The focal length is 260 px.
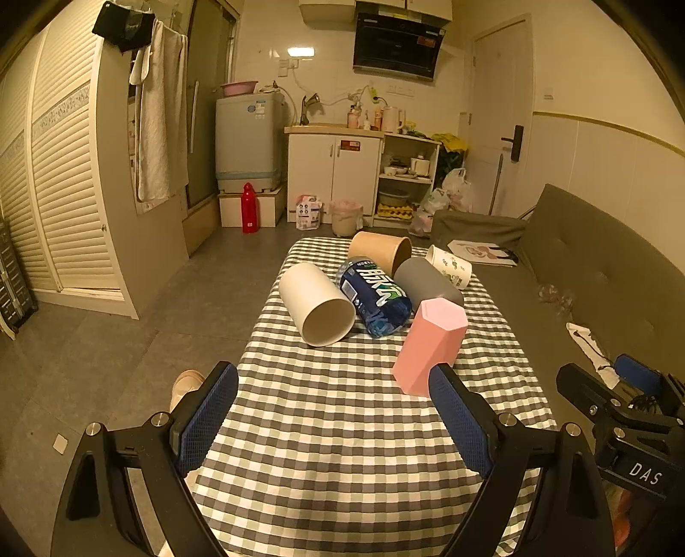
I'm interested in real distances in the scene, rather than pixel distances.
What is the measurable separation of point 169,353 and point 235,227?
1.368 m

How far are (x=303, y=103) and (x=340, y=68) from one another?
0.487m

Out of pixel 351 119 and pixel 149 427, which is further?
pixel 351 119

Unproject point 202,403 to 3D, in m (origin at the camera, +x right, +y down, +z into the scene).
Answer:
(-0.044, 0.037, 0.075)

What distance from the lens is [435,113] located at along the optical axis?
186.2 cm

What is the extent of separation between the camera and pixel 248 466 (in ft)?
0.610

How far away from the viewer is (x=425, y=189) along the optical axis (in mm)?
2091

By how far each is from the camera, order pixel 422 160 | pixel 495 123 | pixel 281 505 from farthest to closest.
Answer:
pixel 422 160 > pixel 495 123 > pixel 281 505

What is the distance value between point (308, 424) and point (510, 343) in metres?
0.319

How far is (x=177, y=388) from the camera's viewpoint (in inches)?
22.28

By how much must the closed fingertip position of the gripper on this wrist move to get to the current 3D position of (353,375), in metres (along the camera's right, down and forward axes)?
(0.024, 0.057, 0.155)

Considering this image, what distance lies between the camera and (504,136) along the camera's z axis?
129.7 centimetres

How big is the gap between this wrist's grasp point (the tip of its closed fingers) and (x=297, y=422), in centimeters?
13.8

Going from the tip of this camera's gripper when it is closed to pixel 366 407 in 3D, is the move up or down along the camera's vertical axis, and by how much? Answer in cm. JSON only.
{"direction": "down", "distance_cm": 8.2}

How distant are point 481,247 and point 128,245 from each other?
1.665 metres

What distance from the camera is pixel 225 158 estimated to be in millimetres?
1701

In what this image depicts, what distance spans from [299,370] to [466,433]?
0.234 metres

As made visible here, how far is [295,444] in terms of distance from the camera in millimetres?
210

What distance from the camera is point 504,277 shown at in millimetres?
940

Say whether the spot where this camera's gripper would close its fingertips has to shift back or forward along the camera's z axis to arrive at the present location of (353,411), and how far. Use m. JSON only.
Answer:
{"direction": "forward", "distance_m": 0.115}

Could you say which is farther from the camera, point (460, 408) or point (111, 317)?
point (111, 317)

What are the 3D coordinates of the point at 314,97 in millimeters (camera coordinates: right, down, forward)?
(-144, -1616, 1733)

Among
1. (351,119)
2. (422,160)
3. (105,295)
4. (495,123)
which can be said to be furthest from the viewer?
(422,160)

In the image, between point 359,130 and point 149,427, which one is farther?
point 359,130

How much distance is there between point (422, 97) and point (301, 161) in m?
1.289

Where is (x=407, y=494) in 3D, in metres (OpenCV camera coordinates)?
(0.064, 0.171, 0.170)

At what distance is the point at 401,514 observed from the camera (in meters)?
0.154
